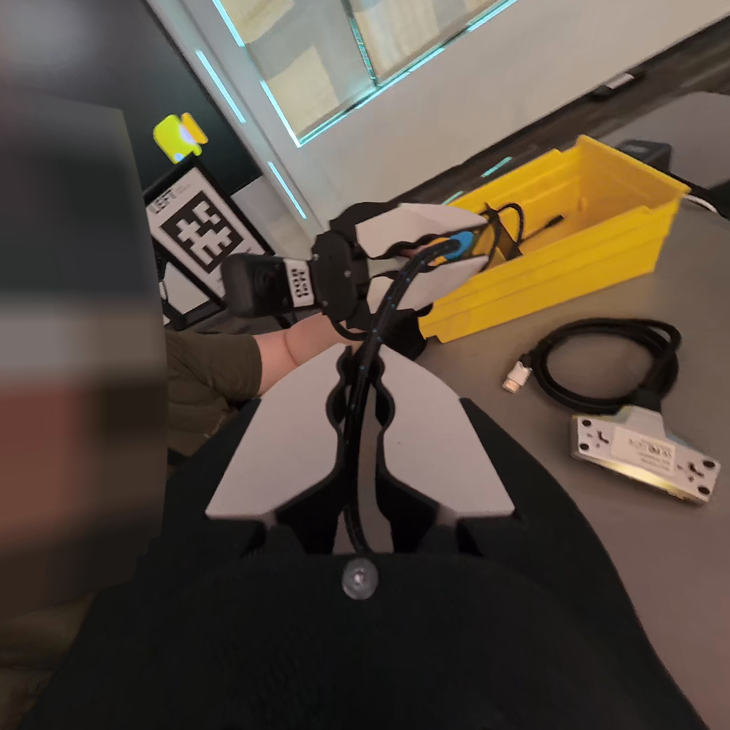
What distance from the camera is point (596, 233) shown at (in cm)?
32.6

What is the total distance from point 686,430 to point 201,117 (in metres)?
1.539

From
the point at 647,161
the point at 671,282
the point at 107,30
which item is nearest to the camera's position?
the point at 671,282

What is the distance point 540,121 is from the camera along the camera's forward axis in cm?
241.4

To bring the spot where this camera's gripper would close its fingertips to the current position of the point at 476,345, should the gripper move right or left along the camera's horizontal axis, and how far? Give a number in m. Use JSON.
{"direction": "right", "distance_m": 0.158}

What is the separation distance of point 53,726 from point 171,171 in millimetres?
962

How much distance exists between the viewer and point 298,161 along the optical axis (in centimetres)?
249.0

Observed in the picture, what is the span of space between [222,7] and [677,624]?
3.157 meters

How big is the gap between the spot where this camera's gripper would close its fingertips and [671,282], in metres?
0.421

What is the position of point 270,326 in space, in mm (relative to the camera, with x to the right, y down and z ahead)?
(-719, -295, 2341)

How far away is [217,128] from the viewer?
1131 mm

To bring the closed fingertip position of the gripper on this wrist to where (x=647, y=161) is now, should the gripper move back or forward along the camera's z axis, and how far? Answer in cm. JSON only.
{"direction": "forward", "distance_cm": 26.6}

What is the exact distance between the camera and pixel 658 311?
1.116ft

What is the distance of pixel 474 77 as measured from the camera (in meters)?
2.154

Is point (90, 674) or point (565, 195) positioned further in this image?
point (565, 195)

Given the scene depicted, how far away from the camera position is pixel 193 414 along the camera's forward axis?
39.6 cm

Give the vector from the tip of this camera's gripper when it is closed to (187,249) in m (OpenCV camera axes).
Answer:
(-0.462, -0.293, 0.654)

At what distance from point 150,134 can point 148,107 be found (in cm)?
8.4

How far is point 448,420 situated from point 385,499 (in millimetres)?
28

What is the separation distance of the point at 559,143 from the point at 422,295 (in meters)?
2.711

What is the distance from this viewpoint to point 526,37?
6.634 feet

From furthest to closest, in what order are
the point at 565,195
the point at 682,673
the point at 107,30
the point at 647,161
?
the point at 107,30
the point at 565,195
the point at 647,161
the point at 682,673

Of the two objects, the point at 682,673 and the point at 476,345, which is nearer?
the point at 682,673

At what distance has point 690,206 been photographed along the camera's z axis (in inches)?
15.82

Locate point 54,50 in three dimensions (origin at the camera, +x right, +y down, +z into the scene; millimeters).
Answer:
(-989, -1001, 976)

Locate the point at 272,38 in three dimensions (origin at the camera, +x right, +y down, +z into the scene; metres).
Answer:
(-0.614, -2.158, 2.023)

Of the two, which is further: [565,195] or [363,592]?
[565,195]
